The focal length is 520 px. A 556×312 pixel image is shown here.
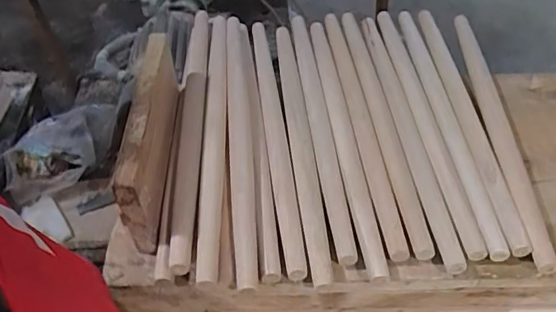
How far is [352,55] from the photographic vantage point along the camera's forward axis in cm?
66.8

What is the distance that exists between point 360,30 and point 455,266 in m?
0.35

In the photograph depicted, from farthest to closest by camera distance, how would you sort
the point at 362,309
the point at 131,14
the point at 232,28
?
the point at 131,14, the point at 232,28, the point at 362,309

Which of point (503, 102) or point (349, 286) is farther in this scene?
point (503, 102)

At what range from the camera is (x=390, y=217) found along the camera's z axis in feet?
1.88

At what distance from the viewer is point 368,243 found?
508 millimetres

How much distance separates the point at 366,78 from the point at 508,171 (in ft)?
0.64

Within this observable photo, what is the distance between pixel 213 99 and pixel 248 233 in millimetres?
180

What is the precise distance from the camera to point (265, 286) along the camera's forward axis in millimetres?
485

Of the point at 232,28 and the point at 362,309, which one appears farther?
the point at 232,28

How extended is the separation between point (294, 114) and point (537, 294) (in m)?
0.33

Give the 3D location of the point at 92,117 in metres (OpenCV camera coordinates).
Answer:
(-0.344, -0.072, 0.975)

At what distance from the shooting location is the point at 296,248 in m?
0.50

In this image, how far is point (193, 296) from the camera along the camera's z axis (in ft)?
1.68

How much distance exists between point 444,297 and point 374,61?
305 mm

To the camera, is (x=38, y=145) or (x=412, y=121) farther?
(x=38, y=145)

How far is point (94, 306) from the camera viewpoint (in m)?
0.36

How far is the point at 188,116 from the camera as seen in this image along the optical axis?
607 millimetres

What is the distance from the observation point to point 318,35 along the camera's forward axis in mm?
717

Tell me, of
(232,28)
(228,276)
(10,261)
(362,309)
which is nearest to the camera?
(10,261)

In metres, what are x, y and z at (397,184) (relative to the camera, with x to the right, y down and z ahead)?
(0.134, 0.032, 0.587)

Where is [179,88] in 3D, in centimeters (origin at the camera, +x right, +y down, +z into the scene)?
(-12.1, -8.3, 64.5)

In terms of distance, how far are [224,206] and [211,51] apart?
0.24m
